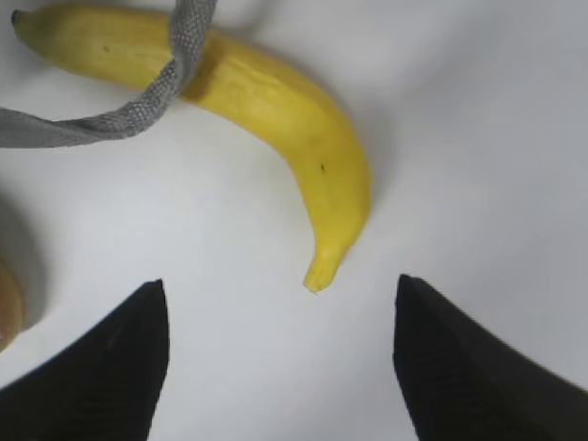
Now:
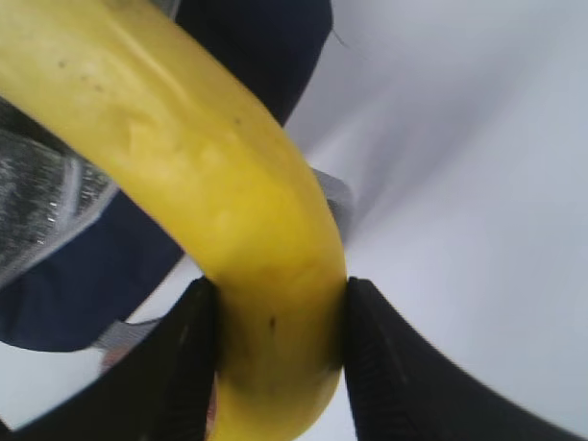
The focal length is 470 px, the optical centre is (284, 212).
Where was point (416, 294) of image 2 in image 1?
[282, 172]
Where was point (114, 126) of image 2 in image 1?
moved
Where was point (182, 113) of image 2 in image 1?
moved
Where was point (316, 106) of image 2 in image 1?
out of view
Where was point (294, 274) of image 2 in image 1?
moved
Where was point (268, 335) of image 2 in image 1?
moved
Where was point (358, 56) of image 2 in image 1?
out of view
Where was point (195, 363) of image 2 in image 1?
on the gripper
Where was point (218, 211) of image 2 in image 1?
moved
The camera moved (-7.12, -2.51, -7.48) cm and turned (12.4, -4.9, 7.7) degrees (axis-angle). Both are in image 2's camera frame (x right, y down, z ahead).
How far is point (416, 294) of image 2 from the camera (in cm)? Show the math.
In image 1: (282, 172)
Lens distortion: small
Corrected for the turn = (282, 172) rotated by (-12.4, 4.9, -7.7) degrees = (324, 272)
Disparity in x = 324 - 416 = -92 px
Pixels from centre = 324 - 284 = 40 px
Depth = (focal length * move right - pixels from centre * move ahead) / disparity = (470 * (-7.12) - 40 * (-7.48)) / (-92) = (-3346.4 - (-299.2)) / (-92) = -3047.2 / (-92) = 33.1 cm
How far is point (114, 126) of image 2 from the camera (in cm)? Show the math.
In image 1: it moved, so can't triangulate
Depth by eye ~ 9.5 cm
